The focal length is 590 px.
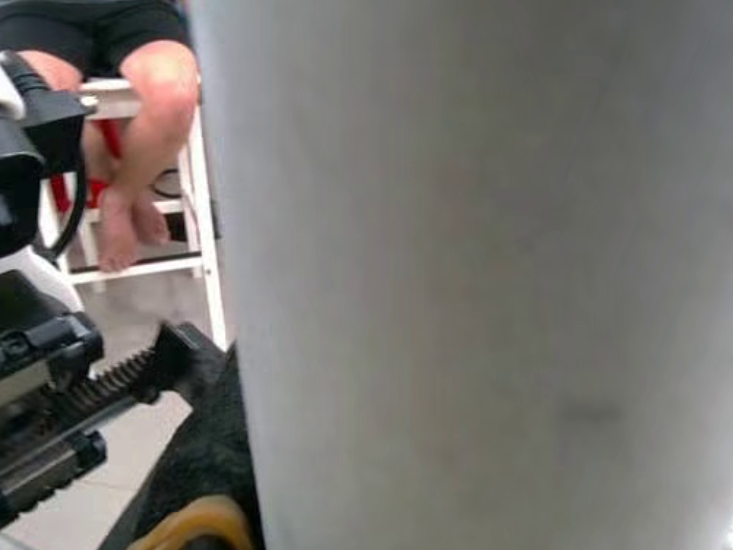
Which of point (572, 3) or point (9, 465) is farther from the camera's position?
point (9, 465)

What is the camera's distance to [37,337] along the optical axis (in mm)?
142

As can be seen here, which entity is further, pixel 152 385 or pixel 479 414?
pixel 152 385

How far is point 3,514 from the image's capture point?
0.475ft

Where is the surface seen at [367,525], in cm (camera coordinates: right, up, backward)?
(0.0, -2.8, -6.6)

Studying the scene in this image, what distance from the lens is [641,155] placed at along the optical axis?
0.154 ft

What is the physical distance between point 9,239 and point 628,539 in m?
0.154

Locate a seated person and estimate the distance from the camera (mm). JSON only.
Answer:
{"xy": [130, 66], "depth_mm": 1025}

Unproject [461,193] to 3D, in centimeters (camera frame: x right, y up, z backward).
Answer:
(0.8, 0.7, -5.0)

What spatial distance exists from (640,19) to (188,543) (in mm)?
66

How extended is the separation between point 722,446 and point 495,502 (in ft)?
0.079

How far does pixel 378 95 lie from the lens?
0.161 feet

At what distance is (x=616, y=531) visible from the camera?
6.3 centimetres

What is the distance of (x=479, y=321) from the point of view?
53mm

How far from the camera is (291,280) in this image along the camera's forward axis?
0.059 m

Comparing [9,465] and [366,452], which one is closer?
[366,452]

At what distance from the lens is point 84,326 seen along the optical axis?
151mm

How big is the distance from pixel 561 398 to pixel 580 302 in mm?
10
